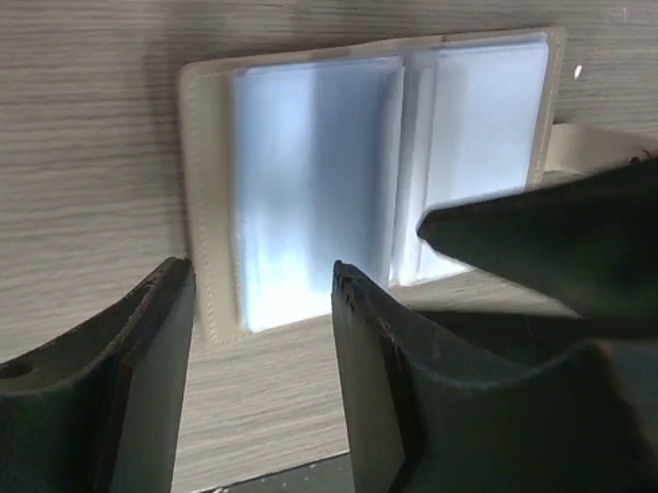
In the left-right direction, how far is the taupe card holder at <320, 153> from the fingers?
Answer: Right: 0.8 inches.
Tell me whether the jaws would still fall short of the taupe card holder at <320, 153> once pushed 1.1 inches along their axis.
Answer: Yes.
